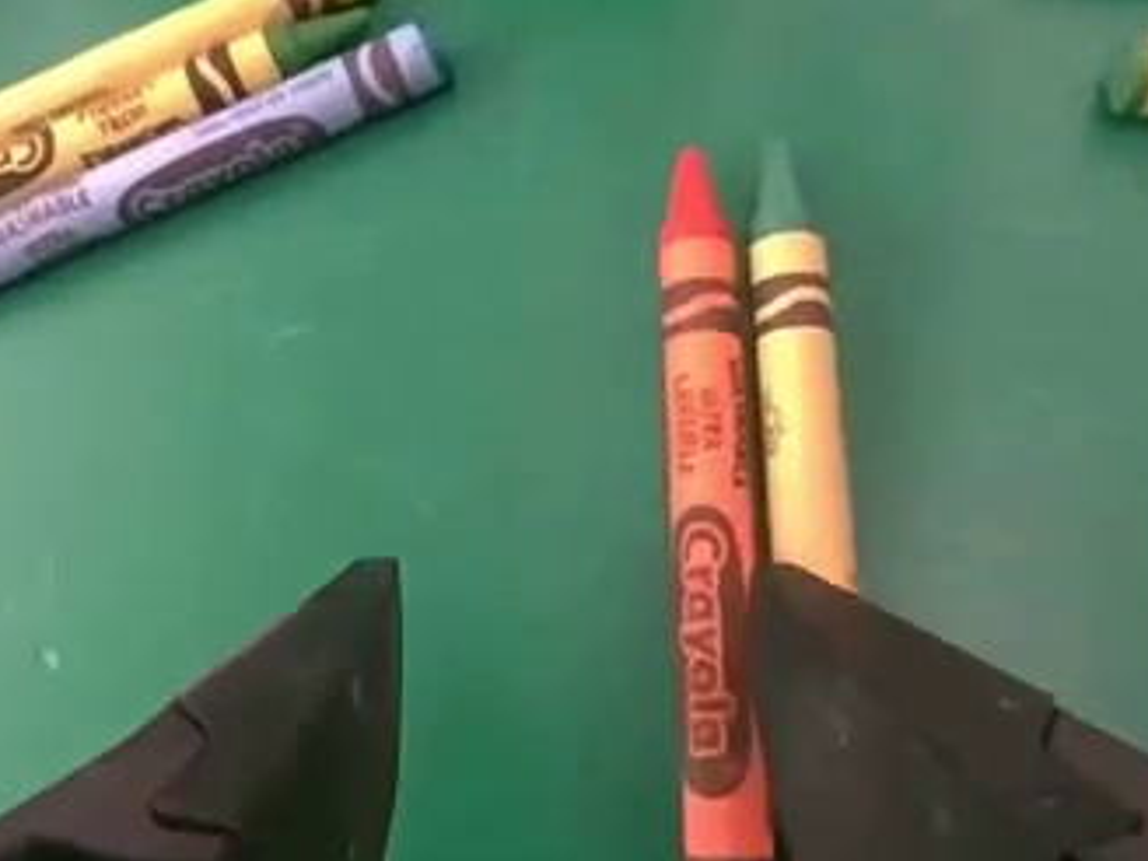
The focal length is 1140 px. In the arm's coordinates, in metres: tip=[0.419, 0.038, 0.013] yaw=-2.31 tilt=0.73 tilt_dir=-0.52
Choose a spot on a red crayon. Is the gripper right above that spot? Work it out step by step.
Red crayon: pixel (705, 579)
Going straight down, the gripper lands at: (595, 637)
Gap right in the picture: about 0.012 m
Gap up in the picture: about 0.004 m
Picture right, in the arm's axes = (cos(yaw), sin(yaw)) = (cos(-2.31), sin(-2.31)) = (-0.674, -0.739)
Picture up, in the arm's axes = (-sin(yaw), cos(yaw)) = (0.739, -0.674)
Move = gap right * picture right + gap up * picture up = 0.012 * (-0.674, -0.739) + 0.004 * (0.739, -0.674) = (-0.005, -0.012) m
New position = tip + move = (0.419, 0.038) + (-0.005, -0.012) = (0.414, 0.026) m
Distance to move = sqrt((-0.005)^2 + (-0.012)^2) = 0.013 m
Lined up (within 0.02 m)? 0.013 < 0.02, so yes
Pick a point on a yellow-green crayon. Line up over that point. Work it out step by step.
Yellow-green crayon: pixel (796, 404)
Going straight down, the gripper lands at: (595, 637)
Gap right in the picture: about 0.024 m
Gap up in the picture: about 0.023 m
Picture right, in the arm's axes = (cos(yaw), sin(yaw)) = (cos(-2.31), sin(-2.31)) = (-0.674, -0.739)
Picture up, in the arm's axes = (-sin(yaw), cos(yaw)) = (0.739, -0.674)
Move = gap right * picture right + gap up * picture up = 0.024 * (-0.674, -0.739) + 0.023 * (0.739, -0.674) = (0.001, -0.033) m
New position = tip + move = (0.419, 0.038) + (0.001, -0.033) = (0.420, 0.005) m
Distance to move = sqrt(0.001^2 + (-0.033)^2) = 0.033 m
Lined up before moving (within 0.02 m)? 0.033 >= 0.02, so no
